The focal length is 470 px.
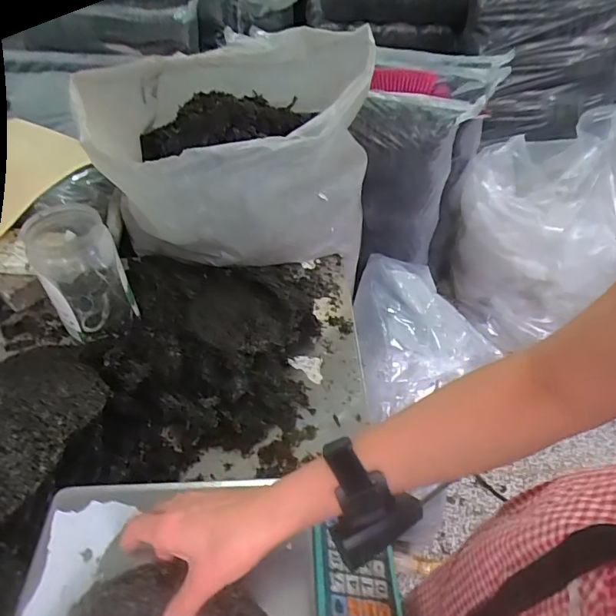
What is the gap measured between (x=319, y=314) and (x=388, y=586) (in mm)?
486

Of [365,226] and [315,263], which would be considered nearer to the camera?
[315,263]

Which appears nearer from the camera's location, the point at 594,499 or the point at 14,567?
the point at 594,499

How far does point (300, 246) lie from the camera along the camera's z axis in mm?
926

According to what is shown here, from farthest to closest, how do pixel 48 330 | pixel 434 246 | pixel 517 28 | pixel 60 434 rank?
pixel 517 28
pixel 434 246
pixel 48 330
pixel 60 434

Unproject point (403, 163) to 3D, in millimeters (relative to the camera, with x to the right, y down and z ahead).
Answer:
(251, -380, 1240)

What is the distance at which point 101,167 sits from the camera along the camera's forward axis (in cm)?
73.3

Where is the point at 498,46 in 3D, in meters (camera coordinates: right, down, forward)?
(0.851, -1.166, 2.106)

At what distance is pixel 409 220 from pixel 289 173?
0.55 m

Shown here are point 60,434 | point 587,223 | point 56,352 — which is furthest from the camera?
point 587,223

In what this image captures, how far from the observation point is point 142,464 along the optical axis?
0.64m

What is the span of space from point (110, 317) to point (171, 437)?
0.23m

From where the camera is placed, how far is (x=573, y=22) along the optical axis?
2104 mm

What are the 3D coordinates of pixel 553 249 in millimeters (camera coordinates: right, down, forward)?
(720, -172, 1386)

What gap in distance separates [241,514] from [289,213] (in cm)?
63.0

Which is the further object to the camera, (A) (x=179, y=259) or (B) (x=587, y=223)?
(B) (x=587, y=223)

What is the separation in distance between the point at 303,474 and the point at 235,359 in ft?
1.33

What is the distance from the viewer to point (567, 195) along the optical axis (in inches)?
54.86

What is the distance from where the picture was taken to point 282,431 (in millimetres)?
693

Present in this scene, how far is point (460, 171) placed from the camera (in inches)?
56.39

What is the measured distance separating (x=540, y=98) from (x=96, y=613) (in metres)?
2.51

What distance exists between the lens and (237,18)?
235.2cm

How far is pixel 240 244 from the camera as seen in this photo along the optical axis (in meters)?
0.84
